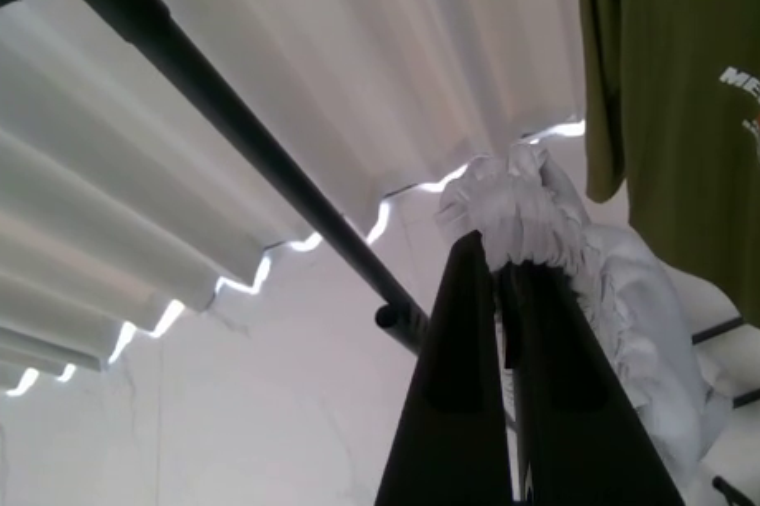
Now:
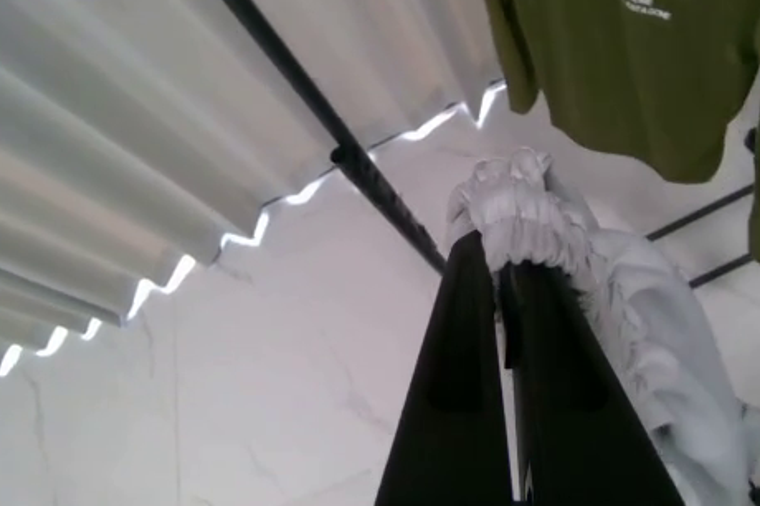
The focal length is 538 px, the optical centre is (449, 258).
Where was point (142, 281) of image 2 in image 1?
[126, 325]
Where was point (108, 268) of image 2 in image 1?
[90, 312]
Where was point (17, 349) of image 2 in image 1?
out of view
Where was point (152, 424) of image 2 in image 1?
[130, 489]
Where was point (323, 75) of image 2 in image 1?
[341, 125]
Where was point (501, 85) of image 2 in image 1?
[531, 139]
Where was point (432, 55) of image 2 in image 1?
[462, 109]
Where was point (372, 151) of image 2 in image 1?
[387, 200]
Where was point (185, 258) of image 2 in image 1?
[175, 303]
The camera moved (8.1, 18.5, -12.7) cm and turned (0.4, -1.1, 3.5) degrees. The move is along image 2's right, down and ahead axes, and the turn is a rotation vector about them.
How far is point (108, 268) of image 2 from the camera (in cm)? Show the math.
Same point in image 1: (90, 312)
Lens distortion: small
Without the rotation = (90, 312) rotated by (-0.4, 1.1, -3.5) degrees = (108, 336)
Parallax in y = 336 − 268 = 68 px
Pixels from centre = 336 − 258 = 78 px
Depth = (focal length × move down − pixels from centre × move ahead) ÷ parallax = (538 × 18.5 − 78 × (-12.7)) ÷ 68 = (9953 − (-990.6)) ÷ 68 = 10943.6 ÷ 68 = 160.9 cm
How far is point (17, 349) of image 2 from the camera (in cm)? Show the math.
Same point in image 1: out of view, so can't triangulate
Depth by eye ≈ 183.4 cm
